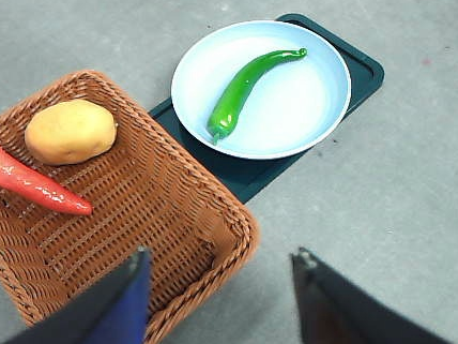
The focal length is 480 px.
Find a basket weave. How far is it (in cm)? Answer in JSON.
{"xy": [155, 198], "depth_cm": 49.9}
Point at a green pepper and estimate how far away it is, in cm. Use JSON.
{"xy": [222, 122], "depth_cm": 52.5}
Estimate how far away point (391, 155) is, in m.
0.516
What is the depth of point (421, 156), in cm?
51.2
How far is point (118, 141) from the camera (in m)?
0.532
